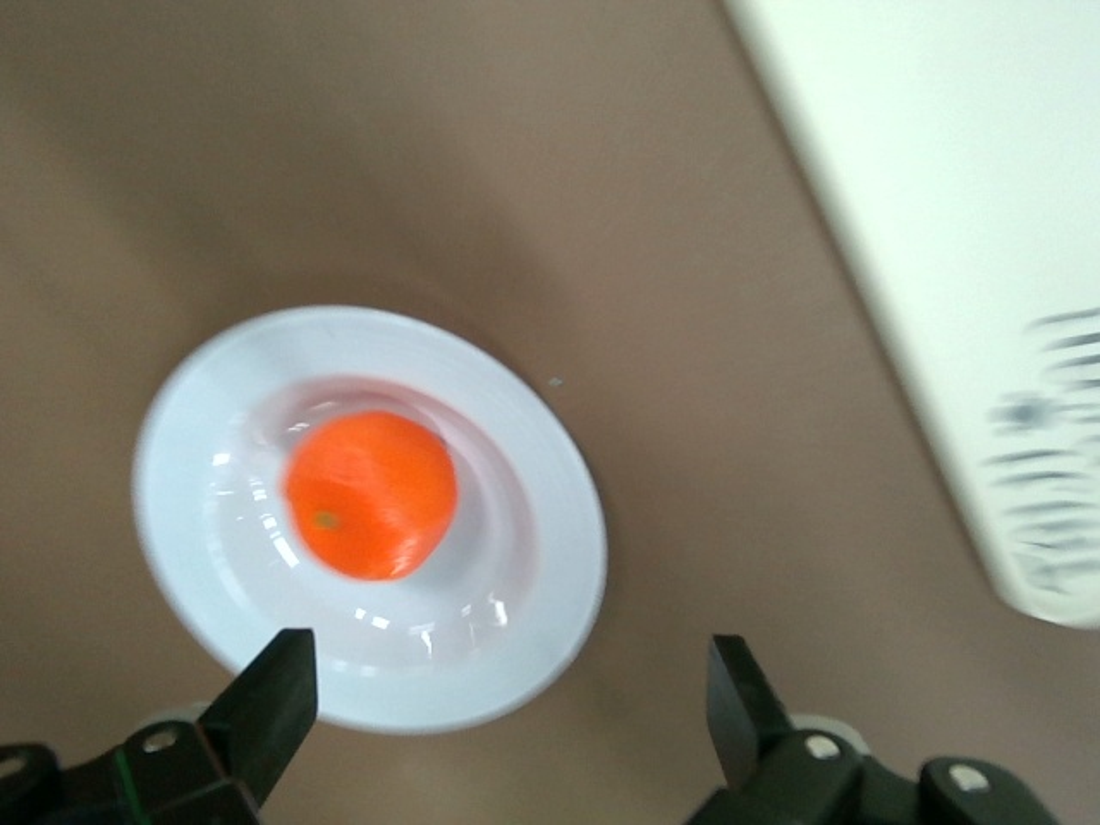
### Please work out how wide the orange is.
A) 1.4 in
B) 2.6 in
C) 0.8 in
B)

